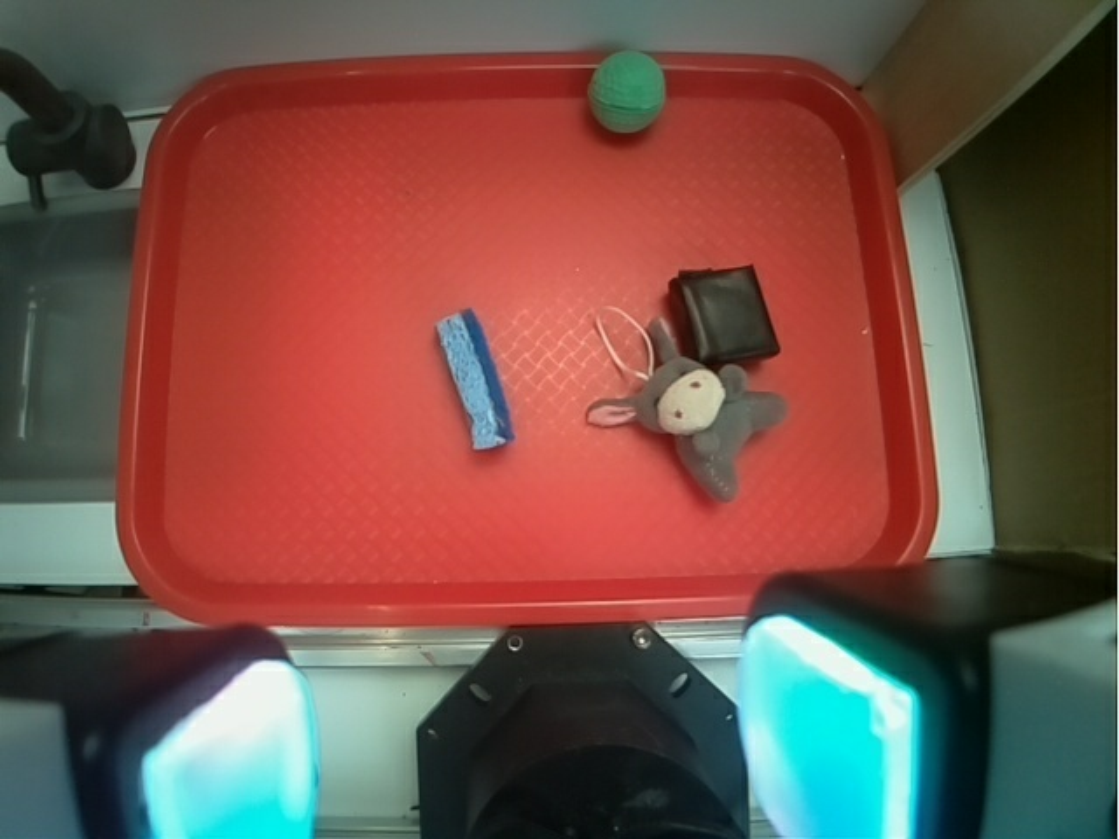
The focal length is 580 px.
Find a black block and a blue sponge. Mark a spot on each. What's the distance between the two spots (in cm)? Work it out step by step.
Black block: pixel (728, 315), depth: about 27.4 cm
Blue sponge: pixel (472, 380), depth: about 27.2 cm
Offset in the image plane: about 12.6 cm
Depth offset = 27.4 - 27.2 = 0.2 cm
Total distance = sqrt(offset in the image plane^2 + depth offset^2) = sqrt(12.6^2 + 0.2^2) = 12.6 cm
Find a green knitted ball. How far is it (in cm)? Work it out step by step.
Pixel: (626, 91)
Opposite edges: (626, 49), (626, 133)
Apparent size = 133 - 49 = 84 px
Physical size: about 4.1 cm
Depth = focal length * physical size / apparent size = 580 * 4.1 / 84 = 28.3 cm
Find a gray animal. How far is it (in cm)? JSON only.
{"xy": [701, 404], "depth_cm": 25.8}
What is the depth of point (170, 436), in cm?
29.1
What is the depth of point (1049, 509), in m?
0.264
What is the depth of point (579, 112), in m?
0.312
